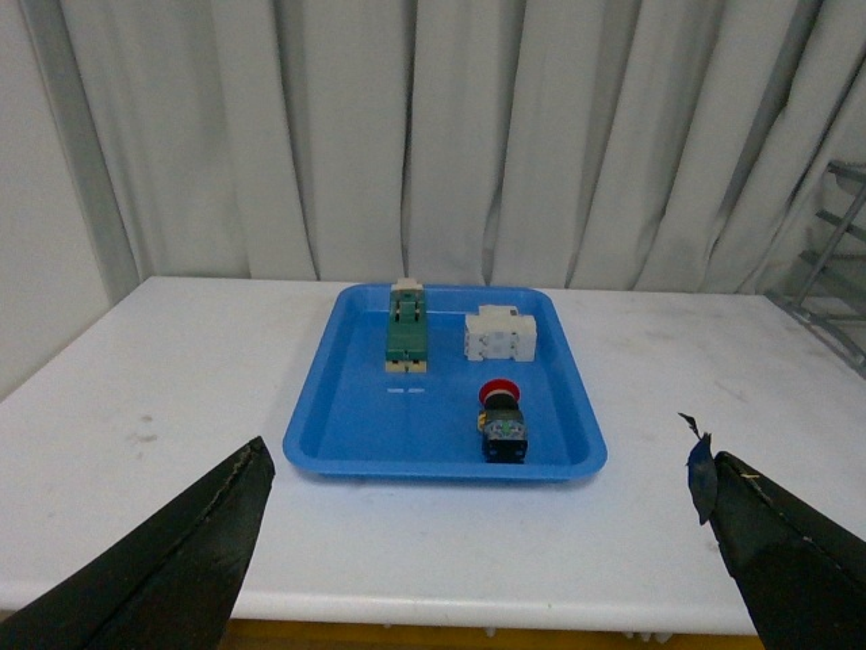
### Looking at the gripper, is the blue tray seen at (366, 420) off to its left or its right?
Left.

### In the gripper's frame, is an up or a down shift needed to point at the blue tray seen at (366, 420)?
Down.

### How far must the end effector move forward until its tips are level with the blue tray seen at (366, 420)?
0.325 m.

